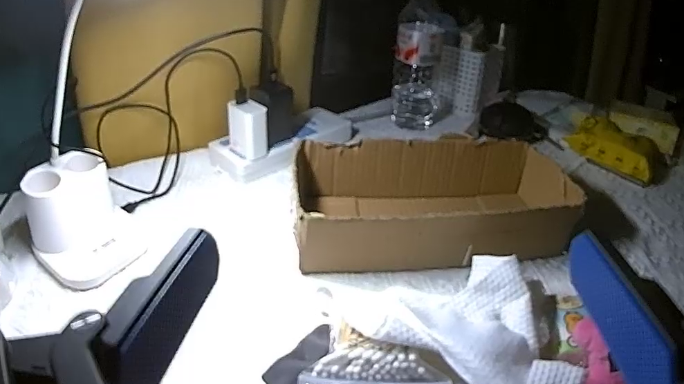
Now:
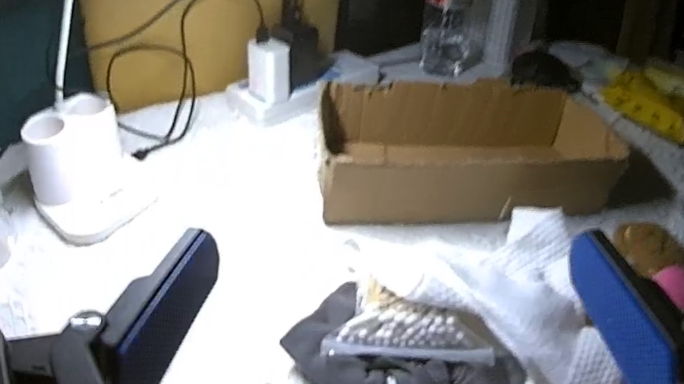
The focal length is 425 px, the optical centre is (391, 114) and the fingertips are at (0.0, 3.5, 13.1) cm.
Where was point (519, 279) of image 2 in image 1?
[476, 320]
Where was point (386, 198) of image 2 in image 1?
[356, 249]
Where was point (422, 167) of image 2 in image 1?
[388, 221]
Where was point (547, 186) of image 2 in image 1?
[507, 233]
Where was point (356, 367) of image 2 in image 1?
out of view
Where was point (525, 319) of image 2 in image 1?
[478, 354]
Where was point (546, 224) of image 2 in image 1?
[501, 269]
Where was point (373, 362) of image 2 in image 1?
out of view
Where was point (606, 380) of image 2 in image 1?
out of view
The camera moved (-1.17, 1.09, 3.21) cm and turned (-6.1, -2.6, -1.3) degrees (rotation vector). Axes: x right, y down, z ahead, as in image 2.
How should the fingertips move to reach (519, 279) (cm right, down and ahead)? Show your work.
Match in image 1: (476, 320)
Lens distortion: too large to triangulate
Depth: about 23.6 cm
Right of the camera: about 7.8 cm
Down from the camera: about 10.0 cm
From the fingertips = (right, down, depth) - fingertips = (7.8, 10.0, 23.6) - (0.0, 3.5, 13.1) = (7.8, 6.5, 10.5) cm
Would closing now pinch that exact spot? no
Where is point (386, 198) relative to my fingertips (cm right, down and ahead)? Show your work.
Match in image 1: (356, 249)
Lens distortion: too large to triangulate
Depth: about 30.5 cm
Right of the camera = (x - centre x) * depth / focal length = (386 - 391) * 30.5 / 425 = -0.4 cm
Down from the camera = (y - centre y) * depth / focal length = (198 - 114) * 30.5 / 425 = 6.0 cm
From the fingertips = (right, down, depth) - fingertips = (-0.4, 6.0, 30.5) - (0.0, 3.5, 13.1) = (-0.4, 2.5, 17.4) cm
Would closing now pinch that exact spot? no
